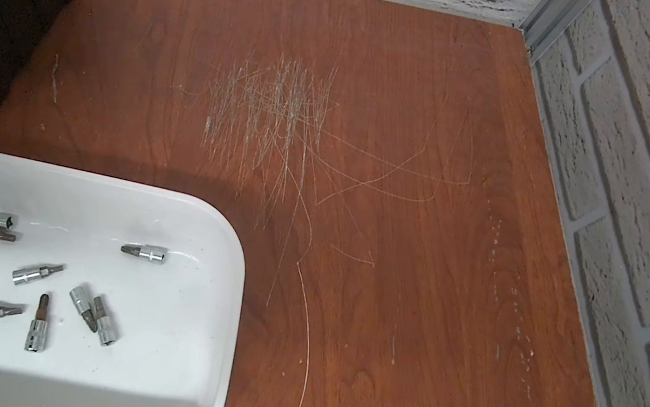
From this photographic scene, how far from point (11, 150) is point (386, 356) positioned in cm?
34.2

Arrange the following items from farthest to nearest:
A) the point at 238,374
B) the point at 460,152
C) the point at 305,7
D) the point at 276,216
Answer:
the point at 305,7, the point at 460,152, the point at 276,216, the point at 238,374

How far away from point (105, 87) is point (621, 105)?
0.496m

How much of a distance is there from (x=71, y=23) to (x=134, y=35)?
5.9cm

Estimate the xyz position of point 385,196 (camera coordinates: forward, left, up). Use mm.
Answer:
(398, -51, 4)

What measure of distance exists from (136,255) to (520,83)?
1.447 feet

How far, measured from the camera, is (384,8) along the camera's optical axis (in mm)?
513

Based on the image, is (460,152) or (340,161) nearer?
(340,161)

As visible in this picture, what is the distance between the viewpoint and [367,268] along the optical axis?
36.0cm

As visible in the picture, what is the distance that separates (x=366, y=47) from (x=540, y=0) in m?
0.232

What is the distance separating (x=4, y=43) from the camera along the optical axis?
310 millimetres

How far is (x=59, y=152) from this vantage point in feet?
1.067

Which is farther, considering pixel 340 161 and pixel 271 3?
pixel 271 3

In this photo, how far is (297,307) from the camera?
1.073 feet

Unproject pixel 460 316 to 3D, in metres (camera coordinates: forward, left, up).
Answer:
(0.367, -0.111, -0.091)

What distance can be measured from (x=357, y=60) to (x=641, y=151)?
27.5 centimetres

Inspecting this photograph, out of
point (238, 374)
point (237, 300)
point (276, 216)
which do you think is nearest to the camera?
point (237, 300)

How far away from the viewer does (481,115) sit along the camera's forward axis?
0.478m

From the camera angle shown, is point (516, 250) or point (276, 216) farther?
point (516, 250)

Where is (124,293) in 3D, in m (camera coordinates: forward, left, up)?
(0.288, 0.151, -0.063)

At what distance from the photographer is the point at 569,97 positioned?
53.9 cm

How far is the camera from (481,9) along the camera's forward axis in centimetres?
57.2

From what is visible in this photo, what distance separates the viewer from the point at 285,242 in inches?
13.74
